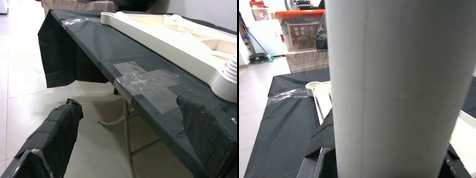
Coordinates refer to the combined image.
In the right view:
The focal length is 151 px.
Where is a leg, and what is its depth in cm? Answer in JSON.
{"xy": [387, 93], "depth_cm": 4.4}
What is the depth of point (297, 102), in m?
0.52
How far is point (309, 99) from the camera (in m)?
0.53
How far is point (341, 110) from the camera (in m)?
0.05
